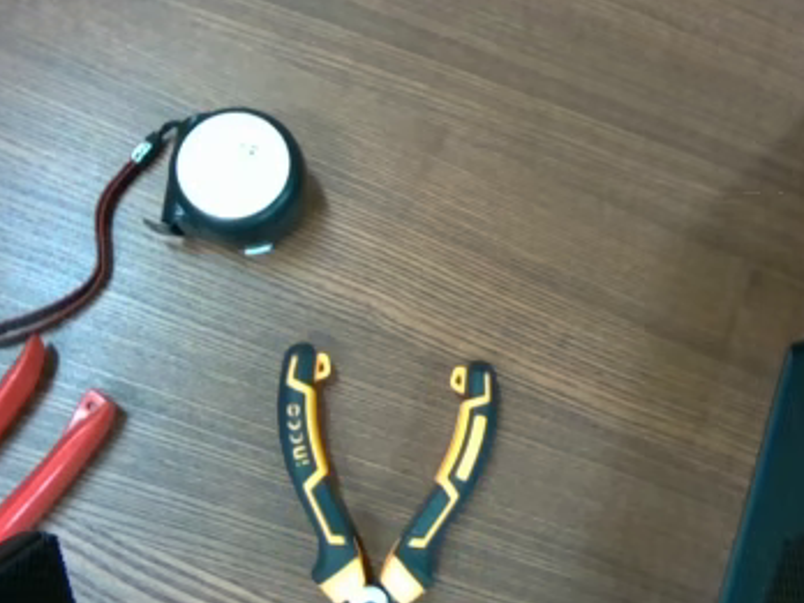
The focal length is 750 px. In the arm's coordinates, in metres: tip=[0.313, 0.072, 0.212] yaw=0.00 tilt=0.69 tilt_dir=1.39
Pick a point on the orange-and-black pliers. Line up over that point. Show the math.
Orange-and-black pliers: pixel (343, 574)
Where the gripper would land: (339, 499)
Gap right in the image ≈ 0.002 m
Gap up in the image ≈ -0.028 m
Image right, in the arm's axes = (cos(yaw), sin(yaw)) = (cos(0.00), sin(0.00)) = (1.000, 0.000)
Image up, in the arm's axes = (-sin(yaw), cos(yaw)) = (0.000, 1.000)
Move = gap right × image right + gap up × image up = 0.002 × (1.000, 0.000) + (-0.028) × (0.000, 1.000) = (0.002, -0.028) m
Target = tip + move = (0.313, 0.072) + (0.002, -0.028) = (0.315, 0.044) m
Distance to move = √(0.002² + (-0.028)²) = 0.028 m
Lined up already (within 0.02 m)? 0.028 ≥ 0.02, so no
